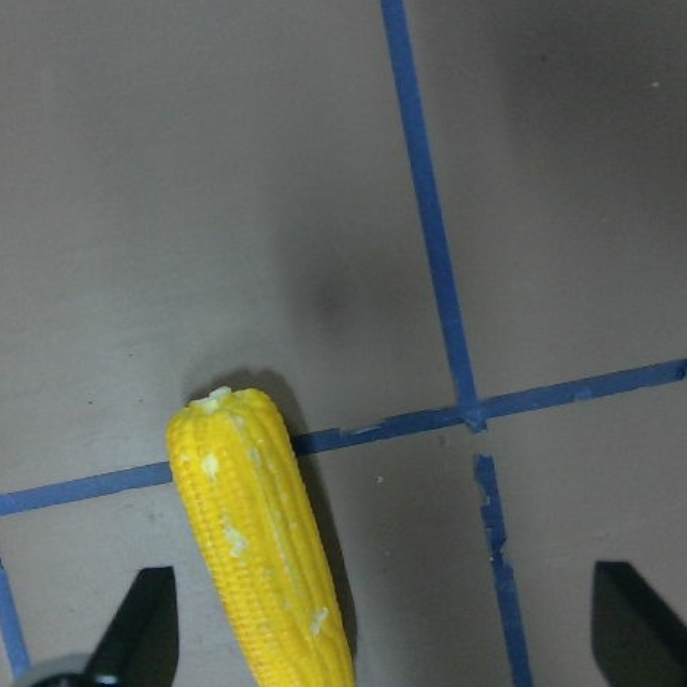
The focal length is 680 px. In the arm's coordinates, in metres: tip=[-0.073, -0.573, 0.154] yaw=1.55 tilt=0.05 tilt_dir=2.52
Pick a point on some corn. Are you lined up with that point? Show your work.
Corn: pixel (236, 472)
Going straight down, the gripper lands at: (346, 433)
Offset right in the image ≈ -0.046 m
Offset up in the image ≈ -0.003 m
Image right, in the arm's axes = (cos(yaw), sin(yaw)) = (cos(1.55), sin(1.55)) = (0.021, 1.000)
Image up, in the arm's axes = (-sin(yaw), cos(yaw)) = (-1.000, 0.021)
Move = offset right · image right + offset up · image up = -0.046 · (0.021, 1.000) + (-0.003) · (-1.000, 0.021) = (0.002, -0.046) m
Target = tip + move = (-0.073, -0.573) + (0.002, -0.046) = (-0.071, -0.619) m
Distance to move = √(0.002² + (-0.046)²) = 0.046 m
Lined up (within 0.02 m)? 0.046 ≥ 0.02, so no
